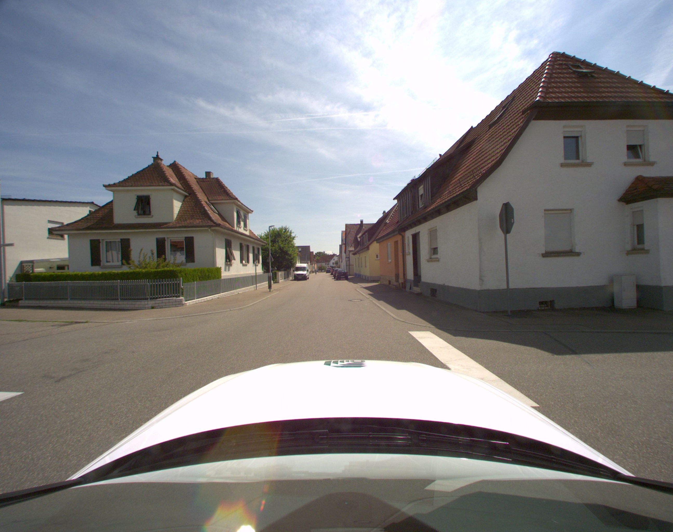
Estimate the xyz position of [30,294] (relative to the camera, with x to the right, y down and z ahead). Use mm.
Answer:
(-15316, 1458, 12409)

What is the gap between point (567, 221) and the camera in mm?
8099

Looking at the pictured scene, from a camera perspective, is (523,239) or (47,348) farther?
(523,239)

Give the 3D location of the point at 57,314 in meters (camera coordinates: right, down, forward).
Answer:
(-11.43, 1.98, 10.13)

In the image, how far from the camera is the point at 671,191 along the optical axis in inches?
280

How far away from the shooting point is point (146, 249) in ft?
52.9

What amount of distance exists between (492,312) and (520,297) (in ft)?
3.67

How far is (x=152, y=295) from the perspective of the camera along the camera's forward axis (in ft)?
36.2

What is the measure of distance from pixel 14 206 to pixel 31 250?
9.69ft

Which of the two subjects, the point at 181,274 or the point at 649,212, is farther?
the point at 181,274

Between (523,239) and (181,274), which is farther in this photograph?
(181,274)

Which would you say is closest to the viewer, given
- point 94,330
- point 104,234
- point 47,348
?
point 47,348

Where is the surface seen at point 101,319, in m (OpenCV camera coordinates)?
(-8.43, 1.90, 8.86)

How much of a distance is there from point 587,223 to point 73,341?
14.6m

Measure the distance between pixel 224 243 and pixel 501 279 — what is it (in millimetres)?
16657

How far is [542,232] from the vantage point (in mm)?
7955

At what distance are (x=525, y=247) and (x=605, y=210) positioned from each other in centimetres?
294

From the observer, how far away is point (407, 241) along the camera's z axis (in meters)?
14.8

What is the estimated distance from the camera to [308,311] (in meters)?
8.89

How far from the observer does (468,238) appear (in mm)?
8420

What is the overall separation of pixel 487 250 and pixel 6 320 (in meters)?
17.4

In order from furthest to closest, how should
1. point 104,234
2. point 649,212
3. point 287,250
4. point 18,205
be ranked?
1. point 287,250
2. point 18,205
3. point 104,234
4. point 649,212

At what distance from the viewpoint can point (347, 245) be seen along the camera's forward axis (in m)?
56.5
